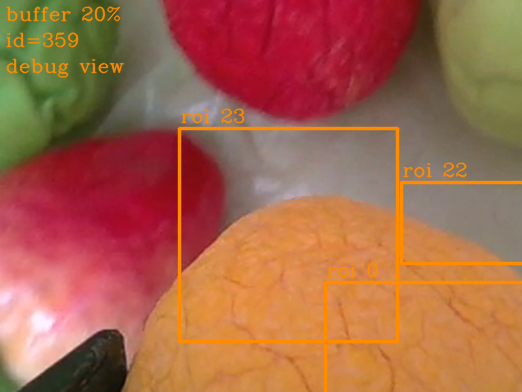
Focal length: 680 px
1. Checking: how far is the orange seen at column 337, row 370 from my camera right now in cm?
7.2 cm
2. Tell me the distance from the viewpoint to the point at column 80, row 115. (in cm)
18.0 cm
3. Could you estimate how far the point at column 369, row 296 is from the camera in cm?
7.9 cm
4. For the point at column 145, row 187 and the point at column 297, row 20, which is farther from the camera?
the point at column 145, row 187
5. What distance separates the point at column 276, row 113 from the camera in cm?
16.6 cm
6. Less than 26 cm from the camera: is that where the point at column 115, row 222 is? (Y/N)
Y
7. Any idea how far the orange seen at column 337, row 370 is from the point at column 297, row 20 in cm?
8.9 cm
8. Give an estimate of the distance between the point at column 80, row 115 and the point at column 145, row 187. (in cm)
3.1 cm
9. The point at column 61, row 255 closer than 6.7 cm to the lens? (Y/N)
N
